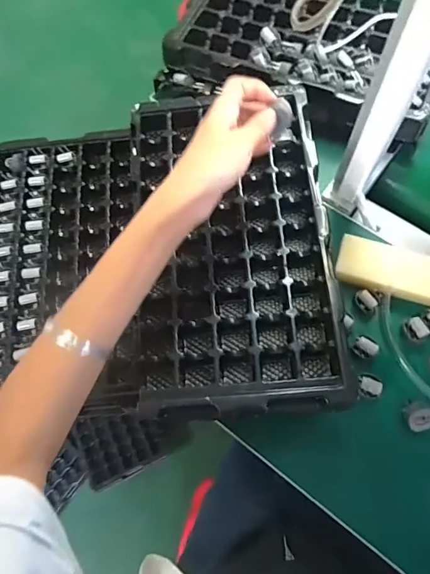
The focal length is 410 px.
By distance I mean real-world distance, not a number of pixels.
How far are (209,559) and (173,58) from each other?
63.6cm

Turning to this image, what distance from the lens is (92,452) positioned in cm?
109.5

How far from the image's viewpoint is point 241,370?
406 millimetres

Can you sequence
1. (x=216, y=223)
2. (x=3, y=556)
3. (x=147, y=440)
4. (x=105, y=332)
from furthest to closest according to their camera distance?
(x=147, y=440), (x=216, y=223), (x=105, y=332), (x=3, y=556)

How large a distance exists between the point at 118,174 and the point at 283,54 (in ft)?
0.890

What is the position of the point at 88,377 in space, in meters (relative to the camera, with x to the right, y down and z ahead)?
(-0.102, 0.073, 0.329)

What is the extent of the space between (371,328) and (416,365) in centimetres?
6.1

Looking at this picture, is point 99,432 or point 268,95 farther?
point 99,432

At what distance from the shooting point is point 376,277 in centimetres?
46.5

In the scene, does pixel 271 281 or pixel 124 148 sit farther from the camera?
pixel 124 148

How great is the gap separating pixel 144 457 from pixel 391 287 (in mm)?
862

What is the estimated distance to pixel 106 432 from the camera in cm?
111.9

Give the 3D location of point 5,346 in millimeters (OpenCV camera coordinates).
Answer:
(-244, 69, 477)

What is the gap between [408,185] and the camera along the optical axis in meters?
0.591

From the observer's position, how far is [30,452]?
29.8 cm

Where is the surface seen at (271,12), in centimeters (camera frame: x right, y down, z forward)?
(7.9, -38.5, 57.6)

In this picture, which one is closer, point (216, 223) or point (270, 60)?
point (216, 223)

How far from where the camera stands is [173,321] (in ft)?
1.302

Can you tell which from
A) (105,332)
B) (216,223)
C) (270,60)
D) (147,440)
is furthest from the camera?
(147,440)

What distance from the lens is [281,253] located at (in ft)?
1.365

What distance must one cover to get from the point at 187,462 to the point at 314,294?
88.2cm

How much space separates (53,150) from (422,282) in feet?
1.613

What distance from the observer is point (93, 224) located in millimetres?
515
